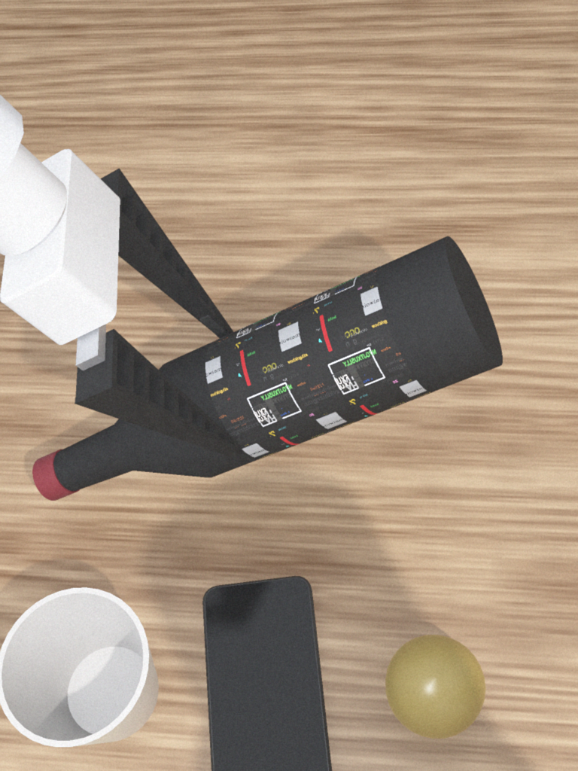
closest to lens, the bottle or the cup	bottle
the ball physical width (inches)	2.2
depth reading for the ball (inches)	19.9
